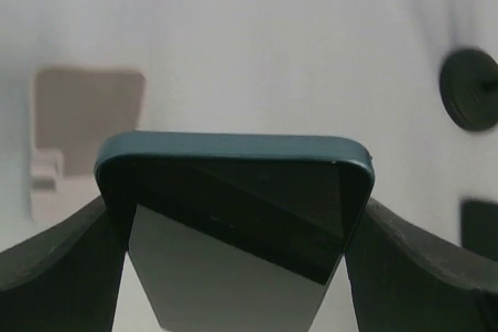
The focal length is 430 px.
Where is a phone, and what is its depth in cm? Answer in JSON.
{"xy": [241, 229], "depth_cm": 12.8}
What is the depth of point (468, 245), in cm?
50.0
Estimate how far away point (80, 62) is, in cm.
35.0
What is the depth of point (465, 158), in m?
0.528
